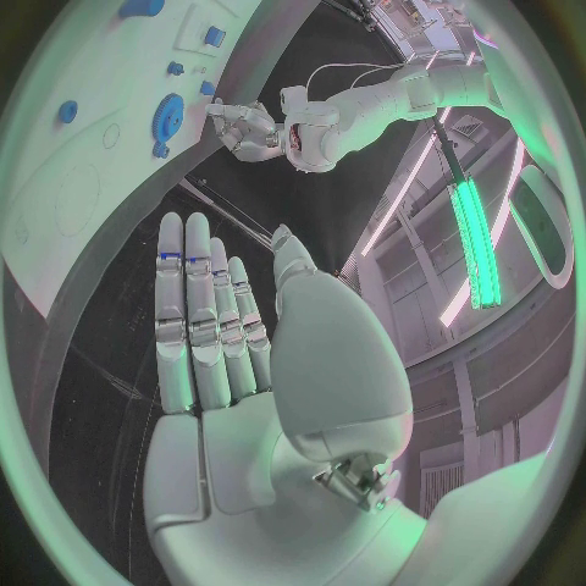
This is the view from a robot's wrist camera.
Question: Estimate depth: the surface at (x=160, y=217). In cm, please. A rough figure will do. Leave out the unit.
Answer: 67

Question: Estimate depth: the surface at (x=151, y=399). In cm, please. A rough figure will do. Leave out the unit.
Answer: 49

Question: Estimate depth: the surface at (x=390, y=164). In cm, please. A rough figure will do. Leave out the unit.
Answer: 105

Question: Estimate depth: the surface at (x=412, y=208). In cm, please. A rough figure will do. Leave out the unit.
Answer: 243

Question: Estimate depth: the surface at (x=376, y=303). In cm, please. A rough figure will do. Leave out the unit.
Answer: 209

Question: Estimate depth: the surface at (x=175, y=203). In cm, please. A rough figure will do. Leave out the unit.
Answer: 73

